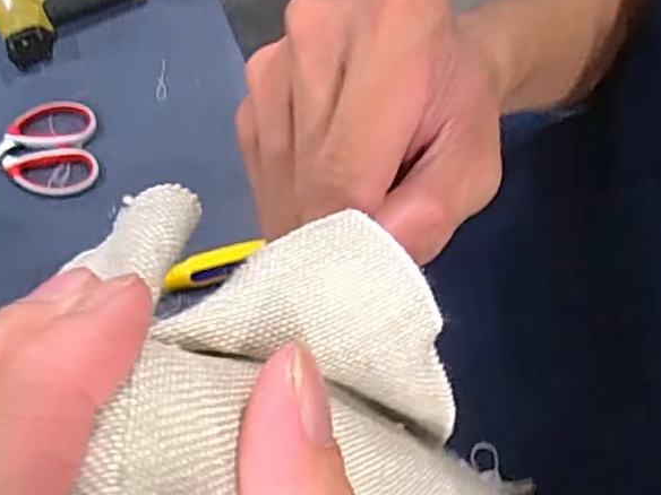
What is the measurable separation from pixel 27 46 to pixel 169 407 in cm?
70.4

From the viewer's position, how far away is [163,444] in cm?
9.7

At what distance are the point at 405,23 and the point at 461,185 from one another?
4.6 cm

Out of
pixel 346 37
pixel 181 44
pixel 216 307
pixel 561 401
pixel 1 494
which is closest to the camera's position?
pixel 1 494

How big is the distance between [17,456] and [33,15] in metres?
0.739

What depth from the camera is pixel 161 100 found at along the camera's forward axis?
738mm

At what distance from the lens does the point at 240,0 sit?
168.1 cm

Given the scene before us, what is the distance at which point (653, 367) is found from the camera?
294 millimetres

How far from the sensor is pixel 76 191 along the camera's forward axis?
0.677 m

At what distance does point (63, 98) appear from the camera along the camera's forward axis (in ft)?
2.331

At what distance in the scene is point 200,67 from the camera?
75.6 centimetres

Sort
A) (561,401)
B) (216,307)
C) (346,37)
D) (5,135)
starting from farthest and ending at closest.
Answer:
(5,135) → (561,401) → (346,37) → (216,307)

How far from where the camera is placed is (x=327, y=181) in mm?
167

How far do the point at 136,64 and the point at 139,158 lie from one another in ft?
0.358

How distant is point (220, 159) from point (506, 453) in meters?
0.480

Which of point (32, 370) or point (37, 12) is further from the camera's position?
point (37, 12)

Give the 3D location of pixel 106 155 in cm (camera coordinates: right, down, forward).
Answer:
(-24.1, -9.5, 70.0)

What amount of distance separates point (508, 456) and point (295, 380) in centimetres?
28.0

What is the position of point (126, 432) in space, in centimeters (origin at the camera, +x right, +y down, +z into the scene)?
(-3.1, 2.8, 9.4)

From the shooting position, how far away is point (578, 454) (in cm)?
32.4

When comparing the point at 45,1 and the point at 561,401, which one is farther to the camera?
the point at 45,1

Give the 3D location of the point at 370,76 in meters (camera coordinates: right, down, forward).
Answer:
(0.008, -0.040, 0.168)
